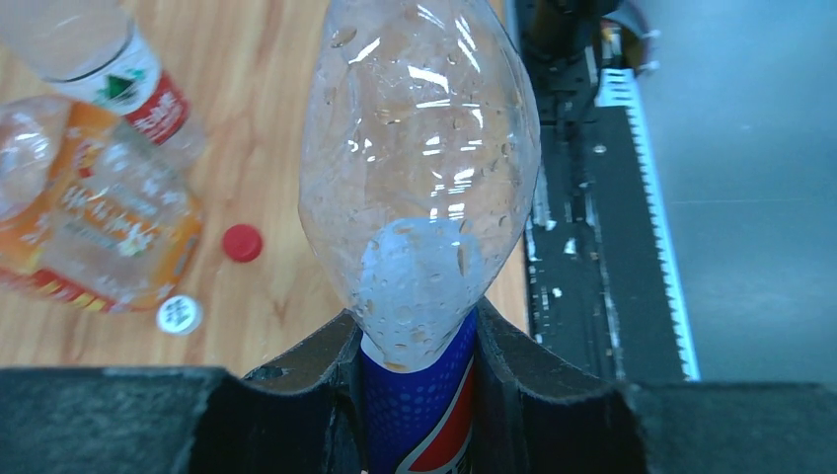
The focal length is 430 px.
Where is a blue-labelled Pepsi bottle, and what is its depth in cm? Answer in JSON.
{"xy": [419, 163], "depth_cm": 7.1}
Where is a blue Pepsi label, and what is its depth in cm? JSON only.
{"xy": [419, 407], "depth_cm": 8.5}
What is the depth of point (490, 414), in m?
0.08
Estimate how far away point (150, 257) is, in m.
0.31
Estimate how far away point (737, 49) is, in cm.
46.5
